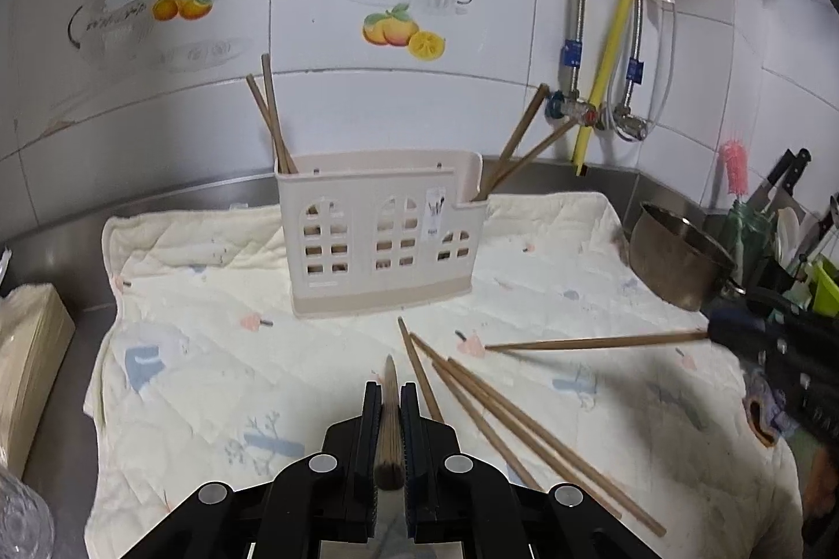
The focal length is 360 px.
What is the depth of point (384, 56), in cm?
32.7
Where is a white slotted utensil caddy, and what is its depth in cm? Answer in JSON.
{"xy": [380, 228], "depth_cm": 29.7}
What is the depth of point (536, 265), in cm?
43.9
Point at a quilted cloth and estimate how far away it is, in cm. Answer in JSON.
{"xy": [209, 382], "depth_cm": 26.5}
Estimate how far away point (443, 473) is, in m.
0.08
